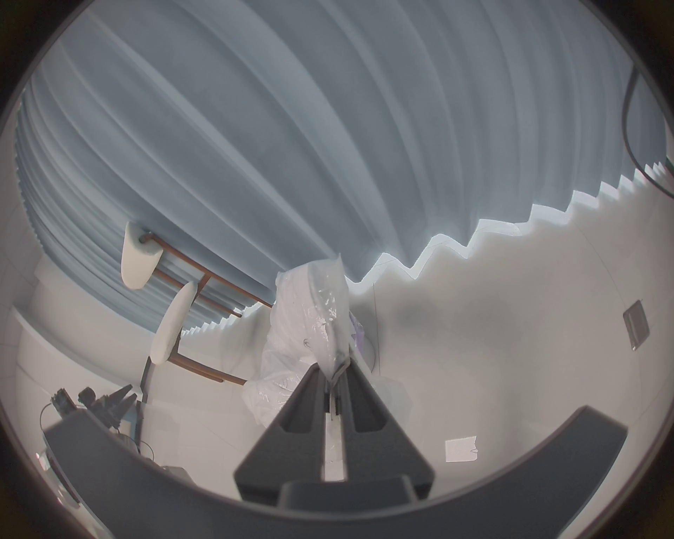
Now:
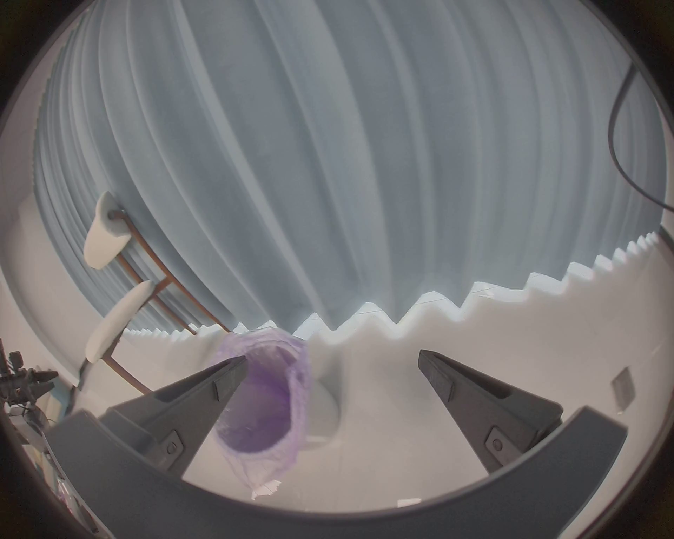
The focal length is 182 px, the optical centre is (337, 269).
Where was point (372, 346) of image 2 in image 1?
[393, 291]
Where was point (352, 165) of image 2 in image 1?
[338, 144]
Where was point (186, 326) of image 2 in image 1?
[232, 312]
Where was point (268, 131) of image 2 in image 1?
[259, 132]
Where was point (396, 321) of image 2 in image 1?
[410, 266]
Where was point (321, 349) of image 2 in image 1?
[351, 300]
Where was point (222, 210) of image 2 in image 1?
[240, 206]
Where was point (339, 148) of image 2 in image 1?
[324, 132]
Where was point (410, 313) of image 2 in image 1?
[422, 257]
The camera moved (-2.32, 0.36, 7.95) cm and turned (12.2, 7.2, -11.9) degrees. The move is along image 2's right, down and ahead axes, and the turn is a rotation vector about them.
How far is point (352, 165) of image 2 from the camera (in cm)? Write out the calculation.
Match in image 1: (338, 144)
Lens distortion: too large to triangulate
Depth by eye ~ 28.6 cm
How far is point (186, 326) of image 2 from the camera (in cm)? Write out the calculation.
Match in image 1: (232, 312)
Lens distortion: too large to triangulate
Depth by eye ~ 82.8 cm
